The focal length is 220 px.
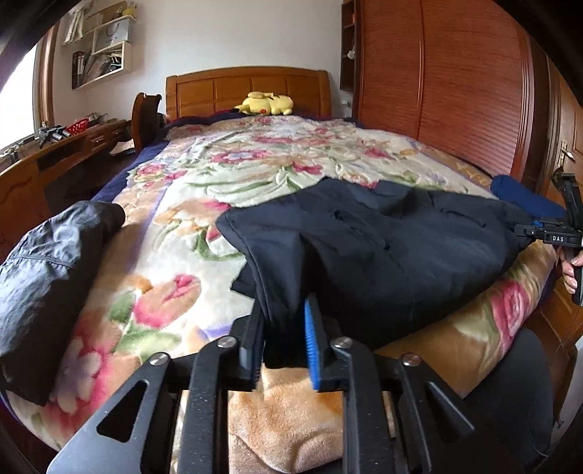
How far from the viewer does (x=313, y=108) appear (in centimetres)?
171.3

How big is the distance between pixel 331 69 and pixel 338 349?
232.5 cm

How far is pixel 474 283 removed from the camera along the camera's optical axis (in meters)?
0.155

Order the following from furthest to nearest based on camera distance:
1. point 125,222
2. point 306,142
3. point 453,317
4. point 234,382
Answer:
point 306,142 > point 125,222 > point 453,317 > point 234,382

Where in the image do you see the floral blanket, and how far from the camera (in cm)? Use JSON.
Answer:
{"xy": [226, 175], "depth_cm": 53.0}

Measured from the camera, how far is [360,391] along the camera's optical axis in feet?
0.174

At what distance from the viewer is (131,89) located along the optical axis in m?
1.219

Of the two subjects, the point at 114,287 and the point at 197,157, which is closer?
the point at 114,287

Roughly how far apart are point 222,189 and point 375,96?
59.05 inches

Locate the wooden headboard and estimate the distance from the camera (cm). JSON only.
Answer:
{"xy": [248, 88], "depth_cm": 149.6}

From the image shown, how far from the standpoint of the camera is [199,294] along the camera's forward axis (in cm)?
21.5

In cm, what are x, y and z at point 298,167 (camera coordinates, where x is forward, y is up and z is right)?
(58.9, 21.2, 3.6)

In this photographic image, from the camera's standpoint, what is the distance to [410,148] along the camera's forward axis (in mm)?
807

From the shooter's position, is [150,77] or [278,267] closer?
[278,267]

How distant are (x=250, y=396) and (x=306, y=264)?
9.7 cm

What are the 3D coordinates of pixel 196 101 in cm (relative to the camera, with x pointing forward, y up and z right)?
(142.9, 114.8, -71.3)

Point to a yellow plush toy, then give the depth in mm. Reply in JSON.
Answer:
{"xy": [264, 104], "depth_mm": 1427}

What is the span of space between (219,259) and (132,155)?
4.106 ft

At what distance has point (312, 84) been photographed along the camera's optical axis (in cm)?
161.1

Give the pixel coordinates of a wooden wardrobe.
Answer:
(456,80)

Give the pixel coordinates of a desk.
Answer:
(73, 146)

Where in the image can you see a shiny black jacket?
(47, 277)

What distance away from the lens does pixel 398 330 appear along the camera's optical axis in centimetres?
14.9
